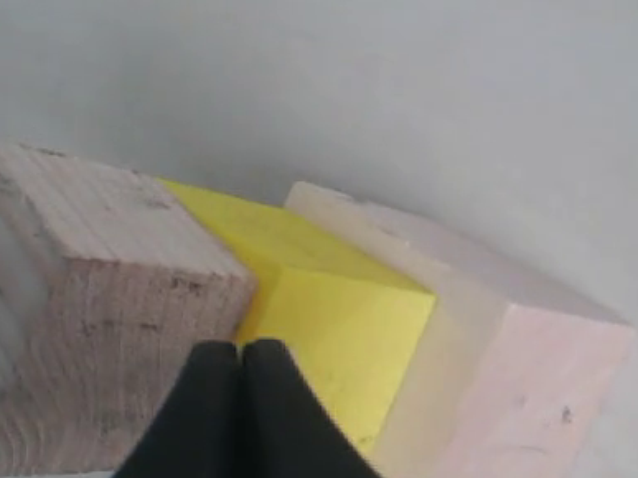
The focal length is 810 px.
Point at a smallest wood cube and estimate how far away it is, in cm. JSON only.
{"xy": [65, 290], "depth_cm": 14.4}
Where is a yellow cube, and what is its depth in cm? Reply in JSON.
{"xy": [351, 315], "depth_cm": 19.1}
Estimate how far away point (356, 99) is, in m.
0.349
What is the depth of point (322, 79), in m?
0.366
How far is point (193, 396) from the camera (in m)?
0.097
